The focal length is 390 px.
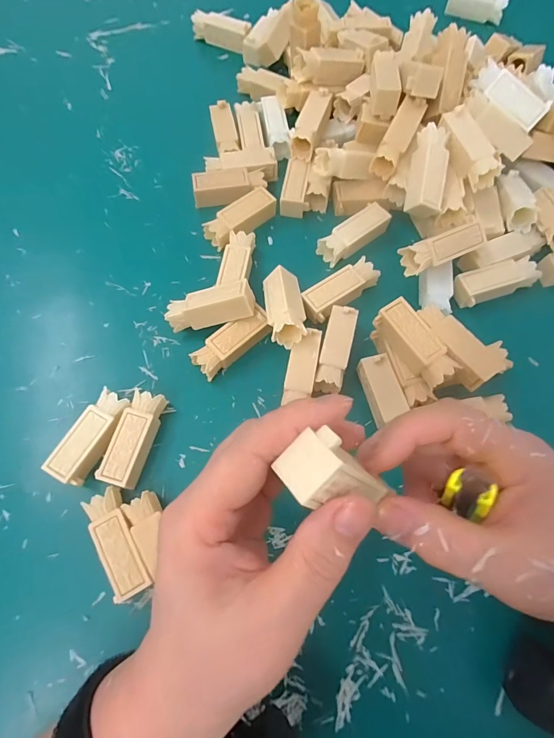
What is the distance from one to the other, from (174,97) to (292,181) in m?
0.18

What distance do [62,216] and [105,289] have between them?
8.7 cm

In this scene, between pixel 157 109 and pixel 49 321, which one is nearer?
pixel 49 321

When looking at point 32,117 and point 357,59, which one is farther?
point 32,117

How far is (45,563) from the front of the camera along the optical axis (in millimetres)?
234

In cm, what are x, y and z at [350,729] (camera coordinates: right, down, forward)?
(3.9, 19.2, 20.8)

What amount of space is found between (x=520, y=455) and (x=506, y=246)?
0.21 metres

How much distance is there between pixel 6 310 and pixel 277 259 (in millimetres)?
213

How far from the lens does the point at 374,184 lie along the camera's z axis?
0.32 metres

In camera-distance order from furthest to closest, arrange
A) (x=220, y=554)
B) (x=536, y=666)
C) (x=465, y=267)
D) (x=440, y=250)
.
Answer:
(x=465, y=267)
(x=440, y=250)
(x=536, y=666)
(x=220, y=554)

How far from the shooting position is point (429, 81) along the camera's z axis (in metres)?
0.29

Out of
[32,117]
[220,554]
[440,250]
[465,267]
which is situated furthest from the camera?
[32,117]

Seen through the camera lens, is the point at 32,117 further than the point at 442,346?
Yes

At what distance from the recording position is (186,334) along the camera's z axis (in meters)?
0.29

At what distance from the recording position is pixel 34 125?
36.9 cm

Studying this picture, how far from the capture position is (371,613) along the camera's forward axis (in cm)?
22.9

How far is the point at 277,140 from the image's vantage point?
0.34 metres

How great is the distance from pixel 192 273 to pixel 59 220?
0.418ft

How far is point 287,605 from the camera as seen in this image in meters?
0.13

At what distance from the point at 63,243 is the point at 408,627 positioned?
1.215ft

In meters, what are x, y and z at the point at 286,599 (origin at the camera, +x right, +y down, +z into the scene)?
(0.003, 0.075, 0.127)

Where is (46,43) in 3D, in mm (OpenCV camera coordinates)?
(-243, -344, 412)

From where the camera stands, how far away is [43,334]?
0.29 m
